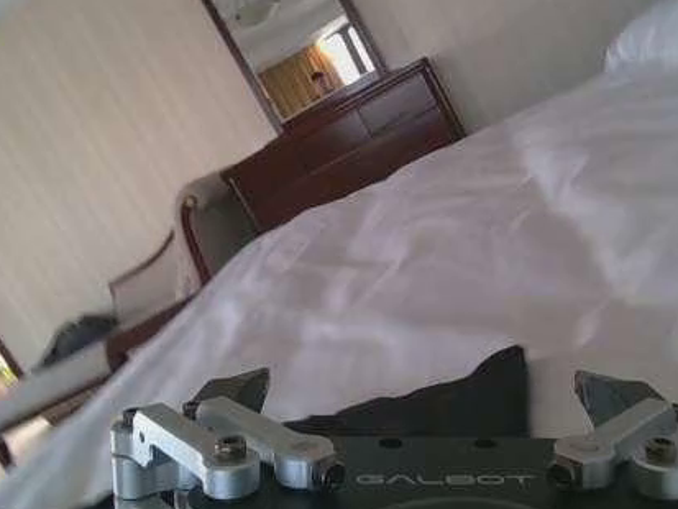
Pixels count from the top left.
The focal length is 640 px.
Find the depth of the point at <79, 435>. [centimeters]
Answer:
Approximately 74.9 cm.
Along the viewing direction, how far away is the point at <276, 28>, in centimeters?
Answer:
Roughly 345.2 cm from the viewpoint.
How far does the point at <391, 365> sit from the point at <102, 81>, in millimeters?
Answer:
That's roughly 3722 mm.
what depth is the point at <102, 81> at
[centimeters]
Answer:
376.2 cm or so.
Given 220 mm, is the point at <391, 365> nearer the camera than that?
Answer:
No.
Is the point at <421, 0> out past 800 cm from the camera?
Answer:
No.
